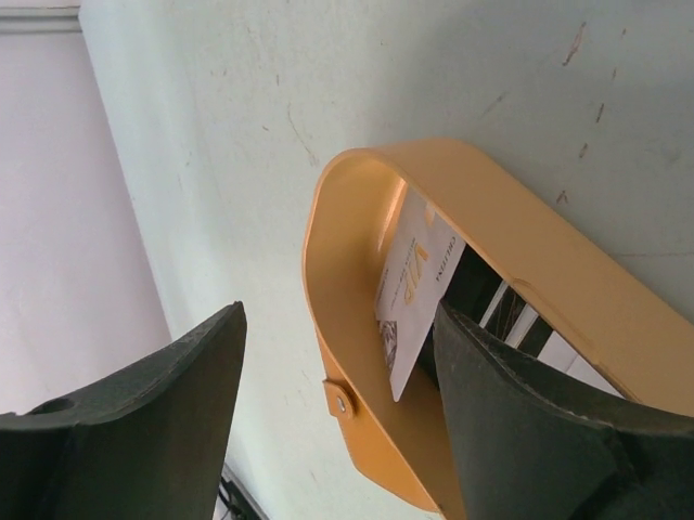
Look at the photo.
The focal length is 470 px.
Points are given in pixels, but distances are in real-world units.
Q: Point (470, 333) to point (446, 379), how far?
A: approximately 2 centimetres
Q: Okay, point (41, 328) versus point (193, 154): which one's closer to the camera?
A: point (193, 154)
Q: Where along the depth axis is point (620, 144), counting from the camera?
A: approximately 13 centimetres
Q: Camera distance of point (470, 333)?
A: approximately 12 centimetres
